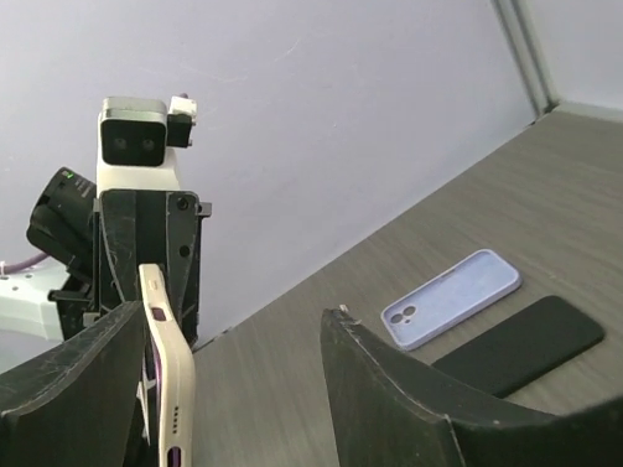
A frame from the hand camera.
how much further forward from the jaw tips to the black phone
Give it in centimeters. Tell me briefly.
I'd say 15.2 cm.
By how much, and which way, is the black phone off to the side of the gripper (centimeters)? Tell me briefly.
I'd say 28.0 cm right.
